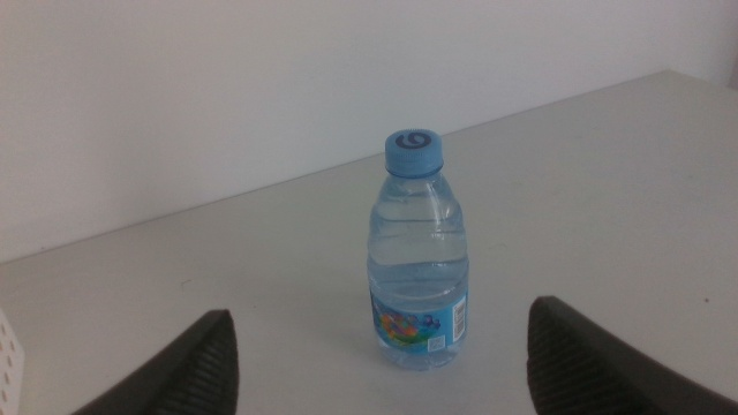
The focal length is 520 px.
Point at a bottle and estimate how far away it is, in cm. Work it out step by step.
Position in the image: (421, 259)
Opposite edges: (367, 249), (467, 249)
Size in pixels = 467 - 367 = 100 px
Actual size ~ 6.3 cm
Depth = focal length * actual size / size in pixels = 520 * 6.3 / 100 = 32.8 cm
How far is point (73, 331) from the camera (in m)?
0.425
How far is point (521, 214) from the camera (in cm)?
50.6
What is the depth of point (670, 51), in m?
0.717
